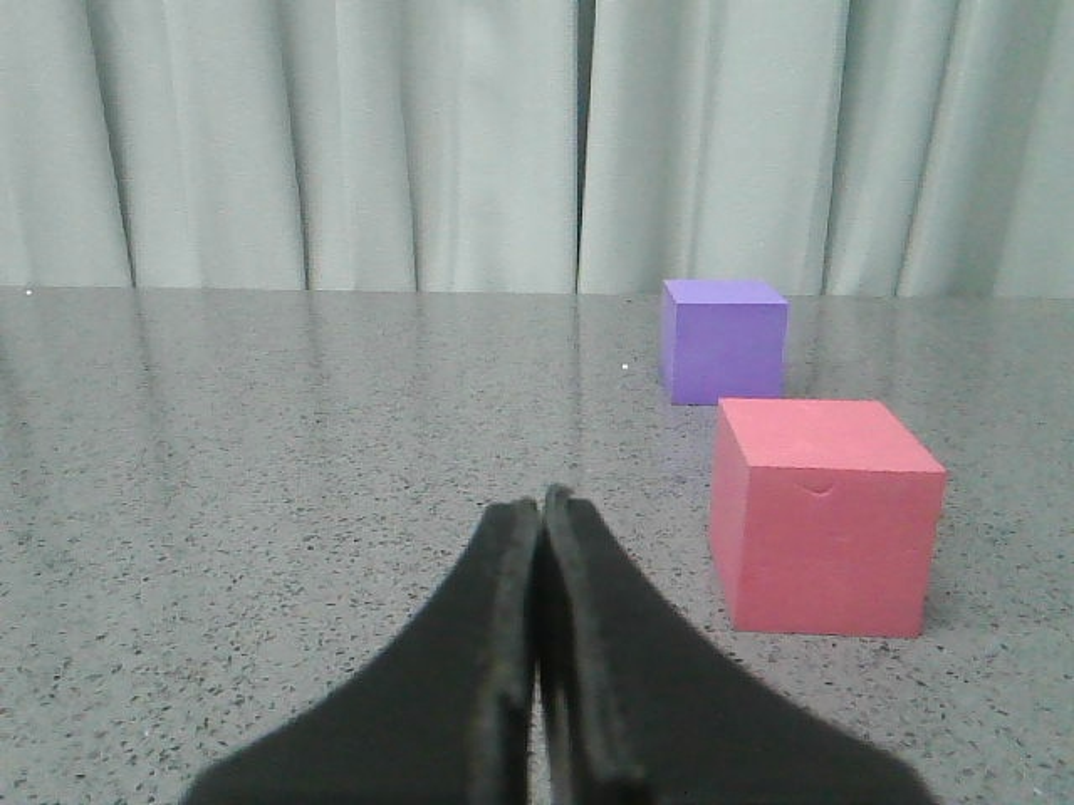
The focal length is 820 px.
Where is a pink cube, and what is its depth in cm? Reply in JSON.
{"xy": [826, 487], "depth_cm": 25.3}
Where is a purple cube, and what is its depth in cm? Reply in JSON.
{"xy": [725, 326], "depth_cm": 45.3}
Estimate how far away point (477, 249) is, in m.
0.73
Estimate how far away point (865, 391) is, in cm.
49.1
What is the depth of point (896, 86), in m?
0.66
